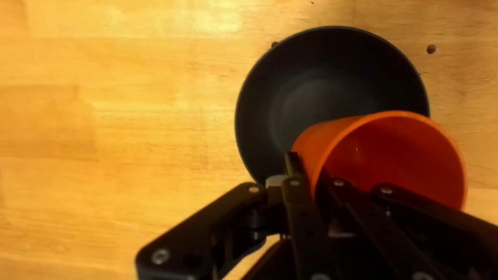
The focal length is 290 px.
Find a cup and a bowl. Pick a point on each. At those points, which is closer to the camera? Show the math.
Cup: pixel (393, 155), depth ~ 18.9 cm
Bowl: pixel (311, 97), depth ~ 31.7 cm
Compare the depths: 18.9 < 31.7
Answer: cup
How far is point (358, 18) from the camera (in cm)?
30.0
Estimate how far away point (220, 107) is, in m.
0.338
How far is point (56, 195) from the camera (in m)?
0.392
